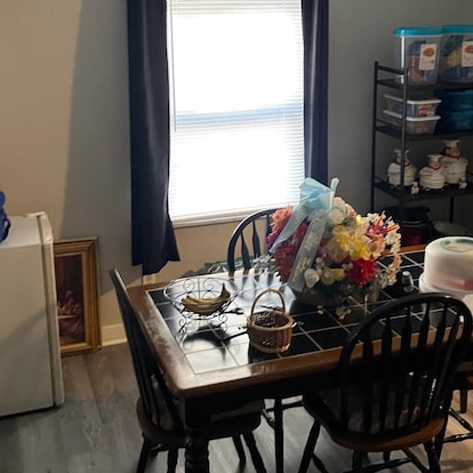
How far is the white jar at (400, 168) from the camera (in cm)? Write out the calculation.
Edges: (398, 149), (398, 187)
Real span ~ 21.3 cm
Apparent span = 187 - 149 = 38 px
Focal length ~ 730 px
Depth = focal length * real span / apparent span = 730 * 21.3 / 38 = 409.2 cm
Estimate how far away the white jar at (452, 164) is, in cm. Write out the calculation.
Edges: (454, 140), (454, 185)
Real span ~ 25.2 cm
Apparent span = 185 - 140 = 45 px
Depth = focal length * real span / apparent span = 730 * 25.2 / 45 = 408.8 cm
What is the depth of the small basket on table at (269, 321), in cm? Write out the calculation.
Edges: (270, 287), (269, 354)
Real span ~ 21.0 cm
Apparent span = sqrt((270 - 269)**2 + (354 - 287)**2) = 67 px
Depth = focal length * real span / apparent span = 730 * 21.0 / 67 = 228.8 cm
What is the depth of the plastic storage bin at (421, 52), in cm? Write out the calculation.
Edges: (418, 26), (418, 85)
Real span ~ 30.9 cm
Apparent span = 85 - 26 = 59 px
Depth = focal length * real span / apparent span = 730 * 30.9 / 59 = 382.3 cm
